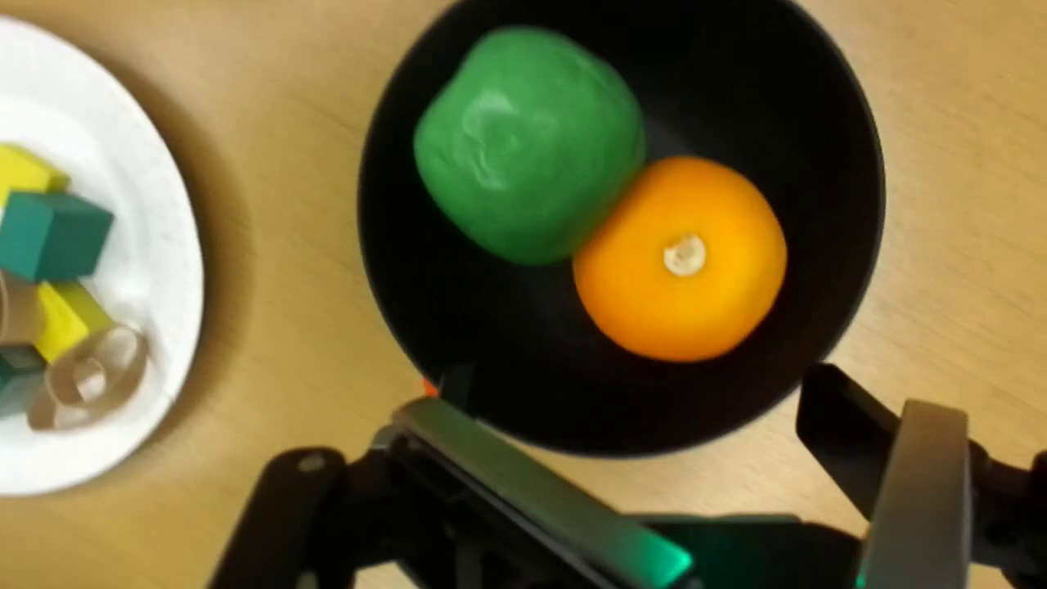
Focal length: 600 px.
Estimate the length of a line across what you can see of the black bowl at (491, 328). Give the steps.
Physical size: about 17.5 cm
Edge pixels: (359, 229), (882, 229)
Apparent size = 882 - 359 = 523 px
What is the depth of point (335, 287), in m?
0.289
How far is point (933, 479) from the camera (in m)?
0.097
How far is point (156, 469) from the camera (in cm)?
31.3
